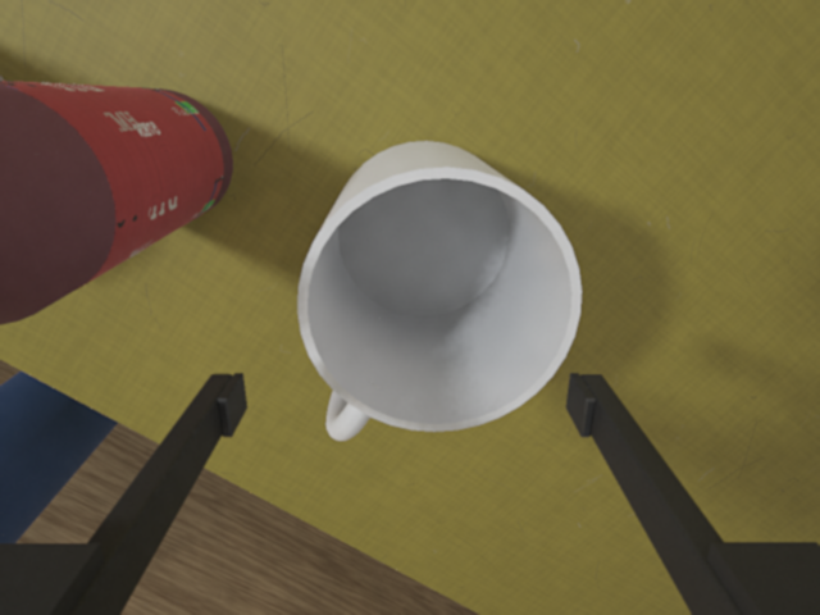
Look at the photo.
In the photo, does the surface at [487, 155] appear to the left of the hand? Answer: no
The bottle @ [96, 182], left or right of the fingertips, and how much (cm)? Answer: left by 7.9
gap between jaw tips and the mug @ [436, 294] (cm)? Just the number. Answer: 12.9
What is the remaining forward travel for the fingers to reach the bottle @ [96, 182] (cm)? Just the number. Answer: 1.2
left/right distance from the fingertips to the surface at [783, 402]
In cm, please. Answer: right by 21.8
What's the left-right, up-down, front-back correction to get the jaws on the surface at [85, 195] (cm)? Answer: left by 7.8, up by 5.1 and forward by 0.5
What up/down adjustment of the end effector, in its own frame, centers it on the bottle @ [96, 182] (cm)? Answer: up by 5.3
